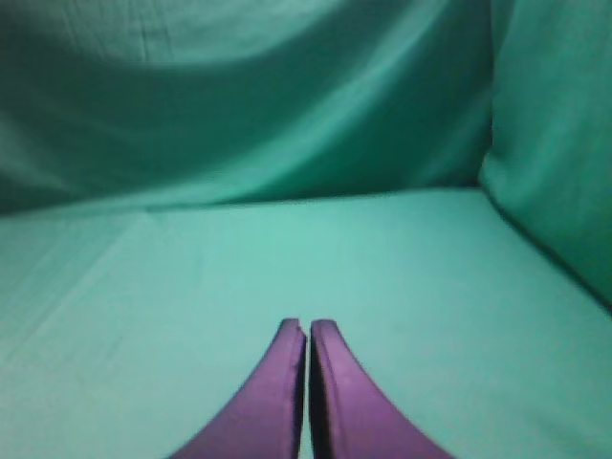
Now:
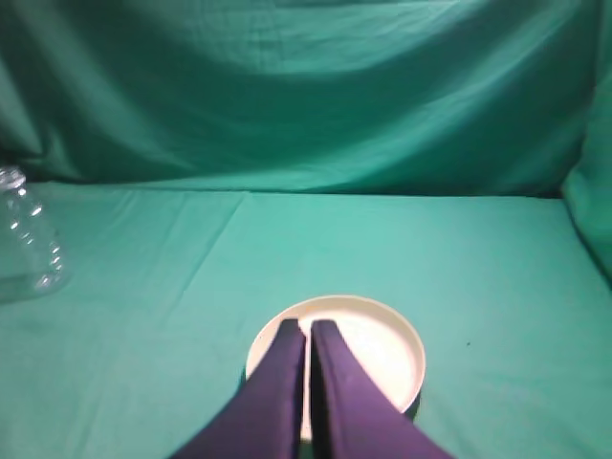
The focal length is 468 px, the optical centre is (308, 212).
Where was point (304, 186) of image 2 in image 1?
[208, 198]
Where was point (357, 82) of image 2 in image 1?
[255, 72]
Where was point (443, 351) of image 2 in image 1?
[368, 332]
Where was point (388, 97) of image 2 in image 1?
[290, 86]
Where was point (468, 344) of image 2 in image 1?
[397, 322]
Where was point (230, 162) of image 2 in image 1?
[120, 178]
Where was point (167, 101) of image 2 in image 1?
[40, 109]
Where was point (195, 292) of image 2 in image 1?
[58, 311]
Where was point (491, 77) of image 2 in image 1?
[393, 57]
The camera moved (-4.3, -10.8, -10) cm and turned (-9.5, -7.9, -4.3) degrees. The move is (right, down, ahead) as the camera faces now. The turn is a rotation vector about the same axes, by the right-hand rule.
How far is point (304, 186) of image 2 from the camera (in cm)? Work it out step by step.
Match in image 1: (208, 198)
Lens distortion: small
Corrected for the turn = (208, 198) rotated by (9.5, 7.9, 4.3) degrees = (277, 115)
Disparity in y = 115 - 186 = -71 px
Pixels from centre = 115 - 212 = -97 px
Depth = (focal length * move down - pixels from centre * move ahead) / disparity = (468 * (-10.8) - (-97) * (-10)) / (-71) = (-5054.4 - 970) / (-71) = -6024.4 / (-71) = 84.9 cm
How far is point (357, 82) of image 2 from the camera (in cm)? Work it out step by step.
Match in image 1: (255, 72)
Lens distortion: small
Corrected for the turn = (255, 72) rotated by (9.5, 7.9, 4.3) degrees = (333, -18)
Disparity in y = -18 - 82 = -100 px
Pixels from centre = -18 - 212 = -230 px
Depth = (focal length * move down - pixels from centre * move ahead) / disparity = (468 * (-10.8) - (-230) * (-10)) / (-100) = (-5054.4 - 2300) / (-100) = -7354.4 / (-100) = 73.5 cm
